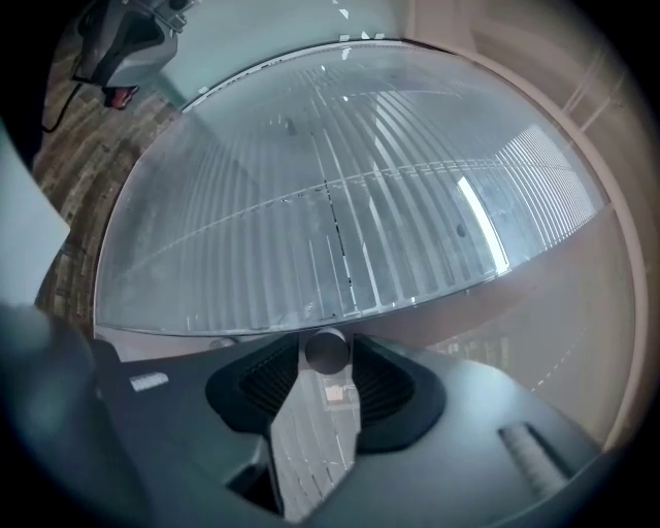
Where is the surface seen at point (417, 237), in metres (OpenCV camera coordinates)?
(0.088, -0.021, 0.139)

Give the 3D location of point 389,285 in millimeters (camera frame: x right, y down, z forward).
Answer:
(55, 23, 131)

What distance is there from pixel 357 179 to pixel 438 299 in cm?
15.1

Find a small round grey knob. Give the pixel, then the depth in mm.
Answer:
[328, 353], 96 mm

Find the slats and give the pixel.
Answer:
(339,227)

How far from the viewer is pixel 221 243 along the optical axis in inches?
7.19

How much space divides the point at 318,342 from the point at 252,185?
21.9cm

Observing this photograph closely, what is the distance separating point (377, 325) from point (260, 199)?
0.197m

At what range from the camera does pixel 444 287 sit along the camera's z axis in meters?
0.118

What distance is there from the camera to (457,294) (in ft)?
0.336

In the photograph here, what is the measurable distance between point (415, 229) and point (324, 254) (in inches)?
3.65

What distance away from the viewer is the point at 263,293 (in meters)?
0.152

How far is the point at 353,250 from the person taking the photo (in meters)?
0.149

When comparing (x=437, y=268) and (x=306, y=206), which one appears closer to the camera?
(x=437, y=268)

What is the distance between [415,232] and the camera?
0.140 m

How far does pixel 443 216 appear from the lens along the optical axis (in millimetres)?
142

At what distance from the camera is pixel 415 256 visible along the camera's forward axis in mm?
137
